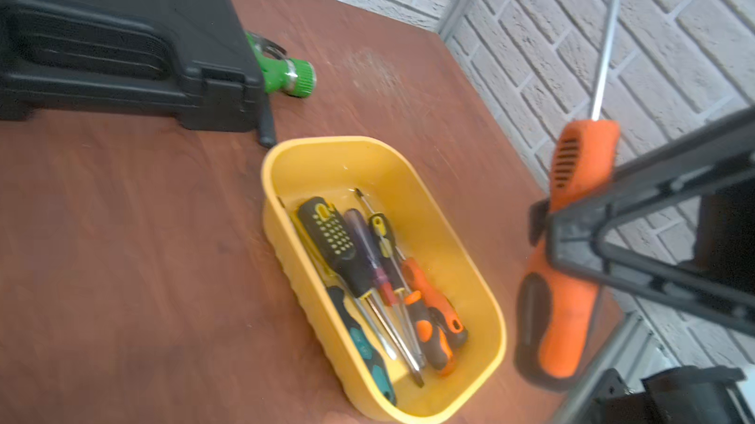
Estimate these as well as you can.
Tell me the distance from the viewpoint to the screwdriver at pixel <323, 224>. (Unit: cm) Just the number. 26.4
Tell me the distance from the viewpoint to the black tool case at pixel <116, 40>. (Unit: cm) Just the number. 23.7
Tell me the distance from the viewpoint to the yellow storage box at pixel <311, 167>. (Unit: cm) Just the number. 30.3
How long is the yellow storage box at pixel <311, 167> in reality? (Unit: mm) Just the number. 242
